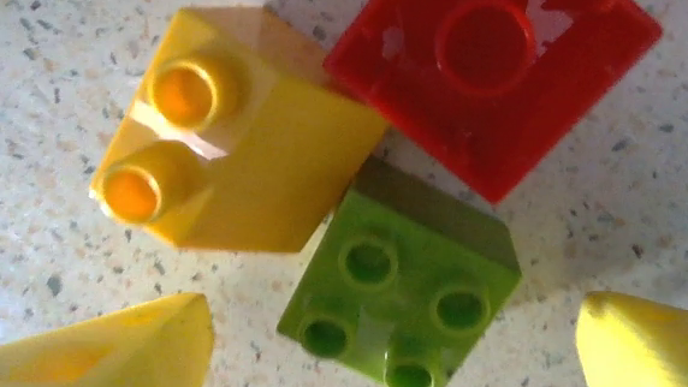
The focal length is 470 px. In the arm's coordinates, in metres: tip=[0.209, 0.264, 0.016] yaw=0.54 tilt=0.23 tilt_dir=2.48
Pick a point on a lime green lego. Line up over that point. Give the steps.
Lime green lego: at (397, 305)
Where the gripper would land: (393, 316)
Error right in the picture: about 0.001 m
Error up in the picture: about 0.011 m
Picture right, in the arm's axes = (cos(yaw), sin(yaw)) = (cos(0.54), sin(0.54)) = (0.858, 0.514)
Picture up, in the arm's axes = (-sin(yaw), cos(yaw)) = (-0.514, 0.858)
Move = error right * picture right + error up * picture up = 0.001 * (0.858, 0.514) + 0.011 * (-0.514, 0.858) = (-0.005, 0.010) m
New position = tip + move = (0.209, 0.264) + (-0.005, 0.010) = (0.204, 0.274) m
Distance to move = sqrt((-0.005)^2 + 0.010^2) = 0.011 m
Lined up already (within 0.02 m)? 0.011 < 0.02, so yes
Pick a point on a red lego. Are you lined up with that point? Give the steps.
Red lego: at (493, 34)
Where the gripper would land: (393, 316)
Error right in the picture: about 0.015 m
Error up in the picture: about 0.054 m
Picture right, in the arm's axes = (cos(yaw), sin(yaw)) = (cos(0.54), sin(0.54)) = (0.858, 0.514)
Picture up, in the arm's axes = (-sin(yaw), cos(yaw)) = (-0.514, 0.858)
Move = error right * picture right + error up * picture up = 0.015 * (0.858, 0.514) + 0.054 * (-0.514, 0.858) = (-0.015, 0.054) m
New position = tip + move = (0.209, 0.264) + (-0.015, 0.054) = (0.194, 0.318) m
Distance to move = sqrt((-0.015)^2 + 0.054^2) = 0.056 m
Lined up (within 0.02 m)? 0.056 >= 0.02, so no
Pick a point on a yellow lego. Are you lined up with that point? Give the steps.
Yellow lego: at (230, 150)
Where the gripper would land: (393, 316)
Error right in the picture: about -0.020 m
Error up in the picture: about 0.040 m
Picture right, in the arm's axes = (cos(yaw), sin(yaw)) = (cos(0.54), sin(0.54)) = (0.858, 0.514)
Picture up, in the arm's axes = (-sin(yaw), cos(yaw)) = (-0.514, 0.858)
Move = error right * picture right + error up * picture up = -0.020 * (0.858, 0.514) + 0.040 * (-0.514, 0.858) = (-0.038, 0.024) m
New position = tip + move = (0.209, 0.264) + (-0.038, 0.024) = (0.171, 0.288) m
Distance to move = sqrt((-0.038)^2 + 0.024^2) = 0.045 m
Lined up (within 0.02 m)? 0.045 >= 0.02, so no
